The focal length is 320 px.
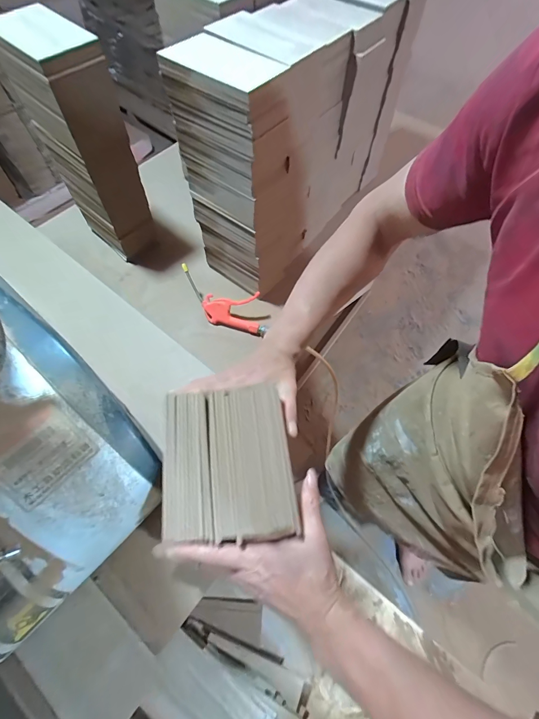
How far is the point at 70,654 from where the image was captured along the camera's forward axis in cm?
34.8

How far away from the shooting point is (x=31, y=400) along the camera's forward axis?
310 mm

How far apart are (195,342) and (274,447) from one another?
1.230 feet

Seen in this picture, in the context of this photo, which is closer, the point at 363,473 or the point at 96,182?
the point at 96,182

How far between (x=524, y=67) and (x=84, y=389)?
1.393ft

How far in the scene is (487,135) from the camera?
0.23 meters

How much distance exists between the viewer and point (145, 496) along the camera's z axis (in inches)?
14.10

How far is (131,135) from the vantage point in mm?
2174

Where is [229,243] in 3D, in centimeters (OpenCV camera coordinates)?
(-8.4, -23.7, 66.5)

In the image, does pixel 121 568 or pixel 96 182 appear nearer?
pixel 121 568

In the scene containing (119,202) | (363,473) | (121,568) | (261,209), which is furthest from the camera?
(363,473)

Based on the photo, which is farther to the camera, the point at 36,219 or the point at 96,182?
the point at 36,219

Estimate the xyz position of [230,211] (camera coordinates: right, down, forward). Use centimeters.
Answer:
(-7.1, -26.4, 58.4)

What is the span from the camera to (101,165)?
594 mm

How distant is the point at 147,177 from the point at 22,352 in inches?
36.65

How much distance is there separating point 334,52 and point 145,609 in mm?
855

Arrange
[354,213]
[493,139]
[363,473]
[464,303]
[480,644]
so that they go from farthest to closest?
[464,303] → [480,644] → [363,473] → [354,213] → [493,139]

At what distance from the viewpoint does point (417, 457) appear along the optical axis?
1.845 feet

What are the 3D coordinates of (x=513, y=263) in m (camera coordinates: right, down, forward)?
(0.170, -0.067, 0.231)

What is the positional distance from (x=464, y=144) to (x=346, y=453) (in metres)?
0.66

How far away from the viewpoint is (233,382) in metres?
0.42

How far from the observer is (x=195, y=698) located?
0.44m

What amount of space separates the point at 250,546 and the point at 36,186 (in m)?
2.29
